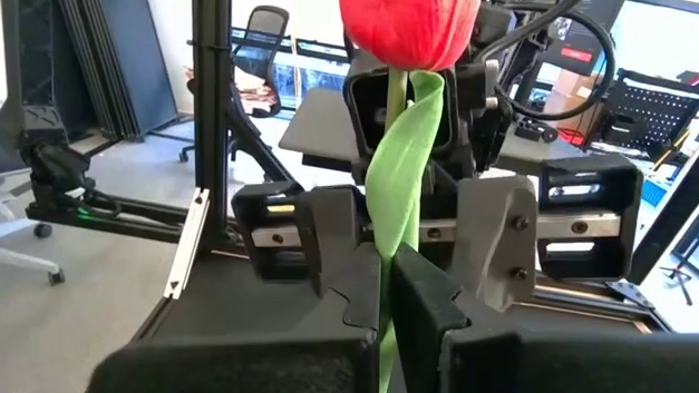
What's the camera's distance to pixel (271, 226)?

17.4 cm

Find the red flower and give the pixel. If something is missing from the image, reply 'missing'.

(407, 23)

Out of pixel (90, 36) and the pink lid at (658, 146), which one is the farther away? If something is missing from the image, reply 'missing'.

missing

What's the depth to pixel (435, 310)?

6.6 cm

